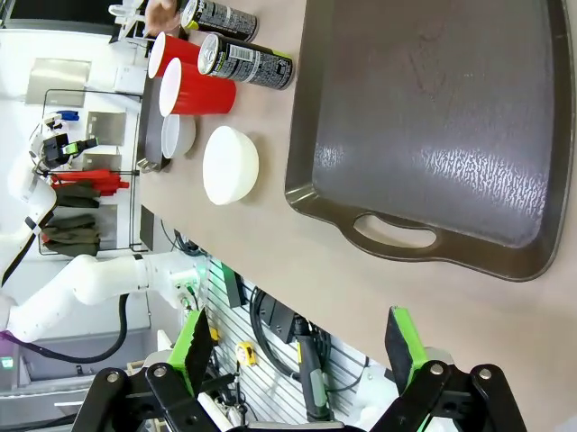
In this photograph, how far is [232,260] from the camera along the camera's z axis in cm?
53.3

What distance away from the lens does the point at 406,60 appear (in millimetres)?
268

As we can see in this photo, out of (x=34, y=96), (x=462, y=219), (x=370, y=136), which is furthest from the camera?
(x=34, y=96)

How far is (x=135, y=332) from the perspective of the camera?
413.5cm

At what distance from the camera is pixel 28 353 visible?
10.429 feet

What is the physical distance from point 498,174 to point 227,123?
1.449 ft

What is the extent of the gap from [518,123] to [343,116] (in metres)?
0.18

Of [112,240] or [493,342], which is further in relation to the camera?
[112,240]

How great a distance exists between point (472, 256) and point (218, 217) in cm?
43.8

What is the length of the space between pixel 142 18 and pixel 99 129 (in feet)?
5.82

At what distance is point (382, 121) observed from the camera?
295 millimetres

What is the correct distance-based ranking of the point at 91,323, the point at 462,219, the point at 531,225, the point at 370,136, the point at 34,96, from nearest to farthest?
the point at 531,225
the point at 462,219
the point at 370,136
the point at 34,96
the point at 91,323

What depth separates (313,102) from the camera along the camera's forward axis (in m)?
0.36

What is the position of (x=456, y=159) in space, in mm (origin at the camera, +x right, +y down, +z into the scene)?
(134, -52, 241)

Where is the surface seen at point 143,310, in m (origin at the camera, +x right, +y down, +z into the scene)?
(-2.064, 1.213, 4.101)

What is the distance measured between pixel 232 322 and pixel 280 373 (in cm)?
21.9

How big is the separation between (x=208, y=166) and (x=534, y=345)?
1.510 feet

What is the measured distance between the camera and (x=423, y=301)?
27.4 centimetres

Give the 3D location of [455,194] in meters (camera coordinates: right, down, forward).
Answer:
(0.133, -0.023, 0.245)

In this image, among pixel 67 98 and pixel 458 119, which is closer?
pixel 458 119

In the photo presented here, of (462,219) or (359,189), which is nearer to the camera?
(462,219)

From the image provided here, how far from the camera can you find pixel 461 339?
24.3cm

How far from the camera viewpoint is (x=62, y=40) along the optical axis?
3.01m
